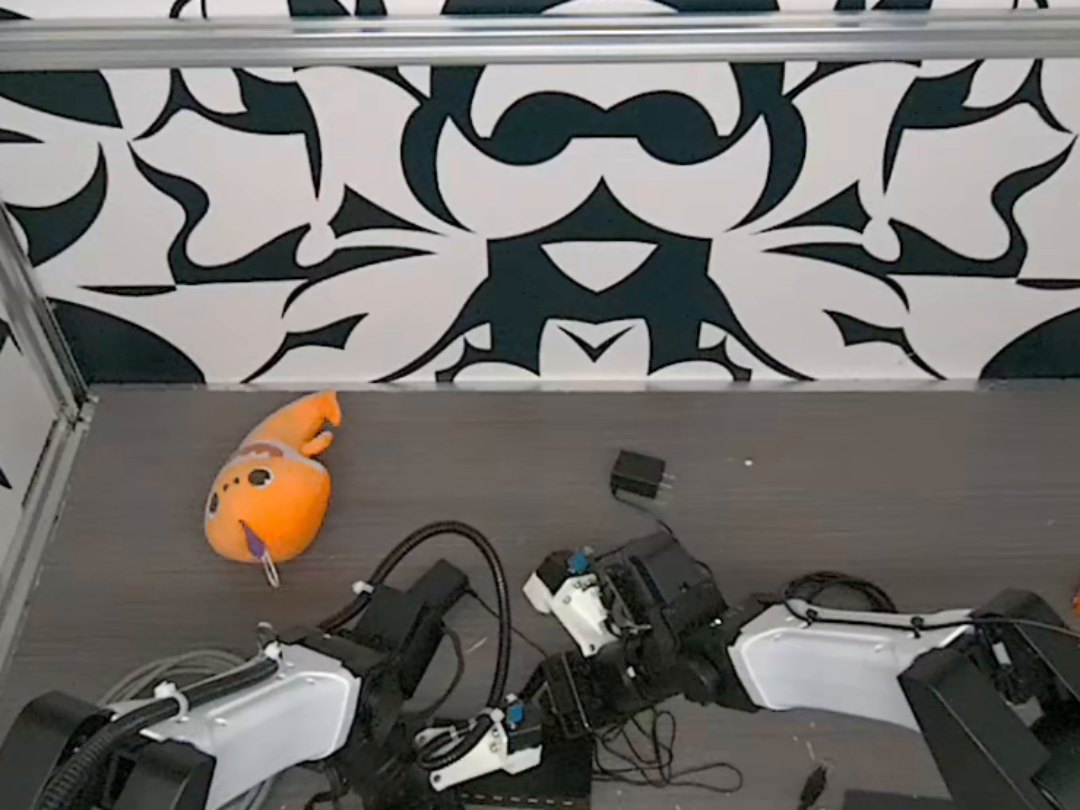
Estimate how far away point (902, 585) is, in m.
1.065
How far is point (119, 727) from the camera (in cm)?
51.6
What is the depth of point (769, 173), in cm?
109.6
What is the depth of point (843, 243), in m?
1.148
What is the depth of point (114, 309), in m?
1.202
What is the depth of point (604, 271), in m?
1.174
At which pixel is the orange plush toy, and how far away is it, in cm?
(271, 502), 103.3 cm
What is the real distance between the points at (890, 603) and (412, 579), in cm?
45.4
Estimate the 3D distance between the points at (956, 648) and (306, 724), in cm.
36.6
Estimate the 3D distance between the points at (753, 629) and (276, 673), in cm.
31.4
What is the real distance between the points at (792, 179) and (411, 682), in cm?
64.3
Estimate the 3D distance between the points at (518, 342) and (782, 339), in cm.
29.7
